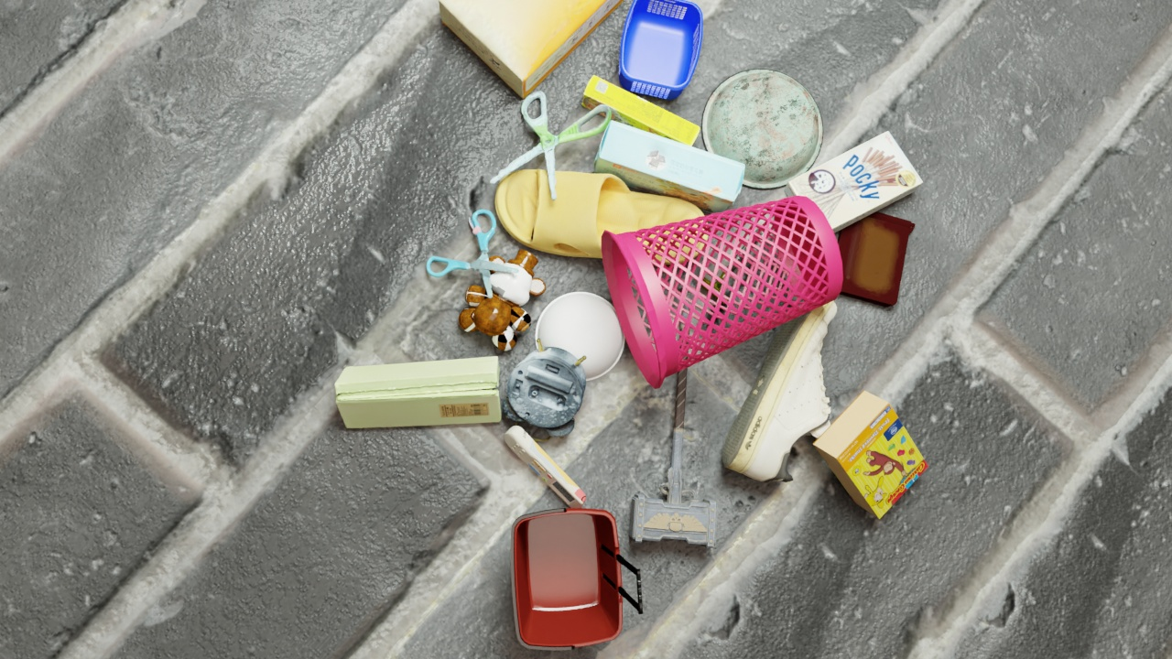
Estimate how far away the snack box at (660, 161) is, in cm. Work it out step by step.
Edges: (598, 145), (740, 192)
Actual span across the view ≈ 18.1 cm
Apparent span = √((740 - 598)² + (192 - 145)²) = 150 px
Focal length ≈ 840 px
Depth = focal length × actual span / apparent span = 840 × 18.1 / 150 = 101.4 cm
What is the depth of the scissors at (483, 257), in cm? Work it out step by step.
Edges: (493, 213), (431, 276)
Actual span across the view ≈ 10.5 cm
Apparent span = √((493 - 431)² + (276 - 213)²) = 88 px
Depth = focal length × actual span / apparent span = 840 × 10.5 / 88 = 100.2 cm
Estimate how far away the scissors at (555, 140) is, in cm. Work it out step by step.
Edges: (490, 182), (611, 108)
Actual span across the view ≈ 17.1 cm
Apparent span = √((611 - 490)² + (182 - 108)²) = 142 px
Depth = focal length × actual span / apparent span = 840 × 17.1 / 142 = 101.2 cm
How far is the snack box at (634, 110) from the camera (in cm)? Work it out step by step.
Edges: (585, 89), (695, 141)
Actual span across the view ≈ 15.1 cm
Apparent span = √((695 - 585)² + (141 - 89)²) = 122 px
Depth = focal length × actual span / apparent span = 840 × 15.1 / 122 = 104.0 cm
